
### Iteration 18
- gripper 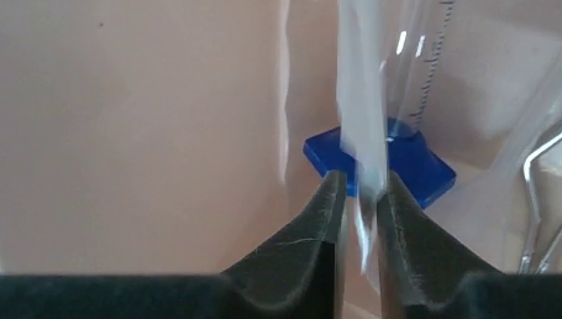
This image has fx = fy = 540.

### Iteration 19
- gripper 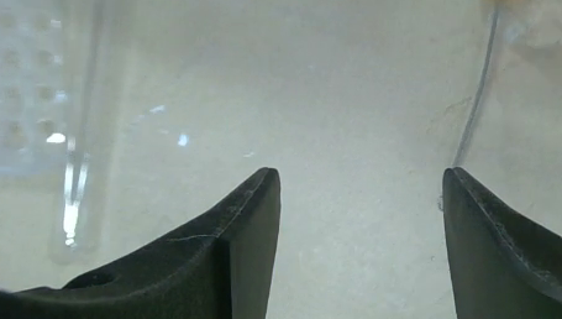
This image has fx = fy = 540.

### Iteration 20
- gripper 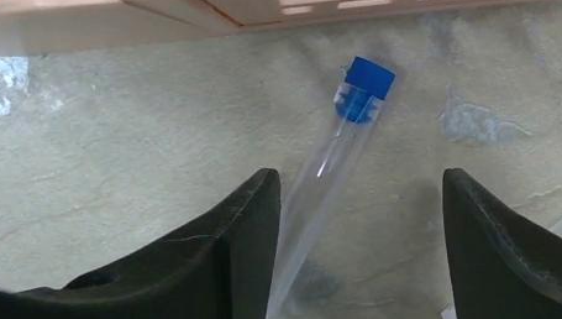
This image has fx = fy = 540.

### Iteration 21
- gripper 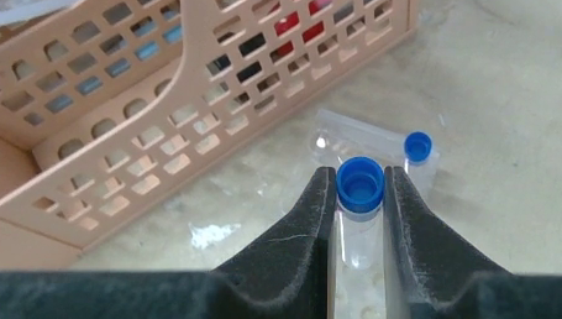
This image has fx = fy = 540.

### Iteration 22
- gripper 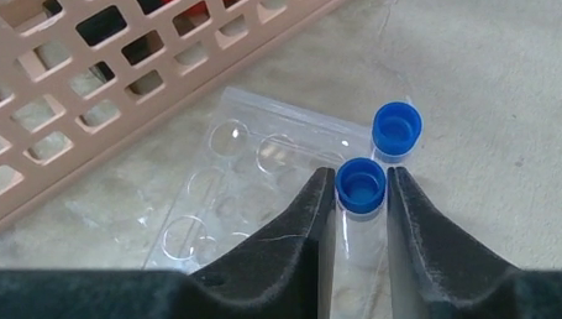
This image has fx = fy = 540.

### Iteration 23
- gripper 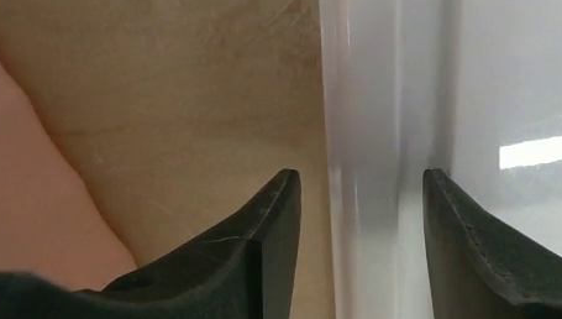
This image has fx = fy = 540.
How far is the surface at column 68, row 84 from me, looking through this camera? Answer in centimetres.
17.1 cm

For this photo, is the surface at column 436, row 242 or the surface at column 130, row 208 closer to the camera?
the surface at column 436, row 242

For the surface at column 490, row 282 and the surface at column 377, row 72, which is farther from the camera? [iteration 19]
the surface at column 377, row 72

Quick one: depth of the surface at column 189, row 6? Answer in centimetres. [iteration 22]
19.8 cm

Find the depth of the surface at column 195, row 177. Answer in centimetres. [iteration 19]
30.9 cm

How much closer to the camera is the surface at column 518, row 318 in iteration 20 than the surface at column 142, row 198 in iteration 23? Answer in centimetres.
11.3 cm

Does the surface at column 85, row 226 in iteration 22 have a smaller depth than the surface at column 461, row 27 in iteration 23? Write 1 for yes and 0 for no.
0

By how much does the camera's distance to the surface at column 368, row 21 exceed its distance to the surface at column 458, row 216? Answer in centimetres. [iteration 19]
15.1 cm

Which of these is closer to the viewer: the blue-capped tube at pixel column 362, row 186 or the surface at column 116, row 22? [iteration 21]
the blue-capped tube at pixel column 362, row 186

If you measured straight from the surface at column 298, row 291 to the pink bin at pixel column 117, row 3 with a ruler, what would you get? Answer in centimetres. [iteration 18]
9.9 cm

